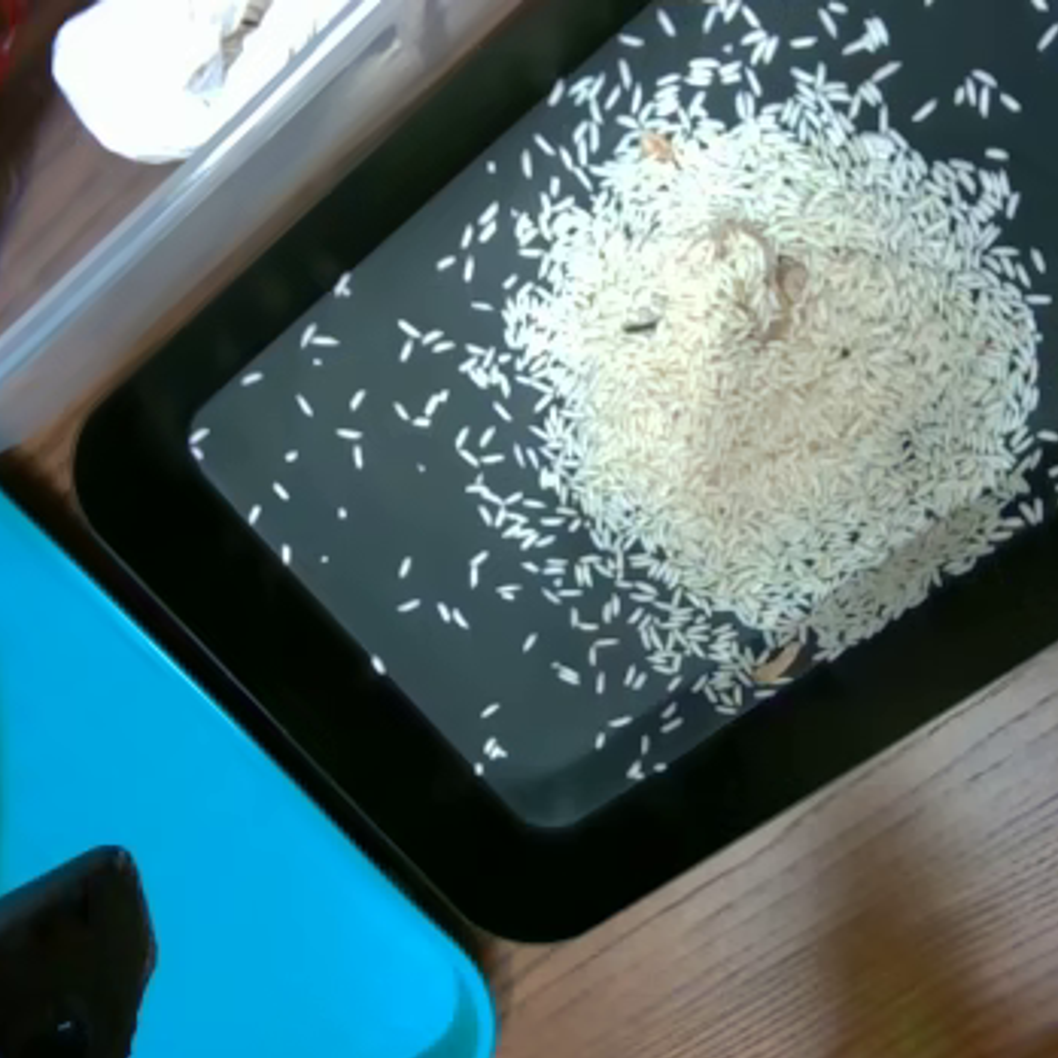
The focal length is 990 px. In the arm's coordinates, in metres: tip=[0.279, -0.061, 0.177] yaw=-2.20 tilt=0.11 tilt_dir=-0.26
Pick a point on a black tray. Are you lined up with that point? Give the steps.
Black tray: at (545, 849)
Where the gripper would land: (645, 454)
Gap right in the image ~ -0.028 m
Gap up in the image ~ -0.126 m
Image right, in the arm's axes = (cos(yaw), sin(yaw)) = (cos(-2.20), sin(-2.20)) = (-0.589, -0.808)
Image up, in the arm's axes = (-sin(yaw), cos(yaw)) = (0.808, -0.589)
Move = gap right * image right + gap up * image up = -0.028 * (-0.589, -0.808) + (-0.126) * (0.808, -0.589) = (-0.085, 0.097) m
Target = tip + move = (0.279, -0.061) + (-0.085, 0.097) = (0.194, 0.036) m
Distance to move = sqrt((-0.085)**2 + 0.097**2) = 0.129 m
Lined up (within 0.02 m)? 0.129 >= 0.02, so no
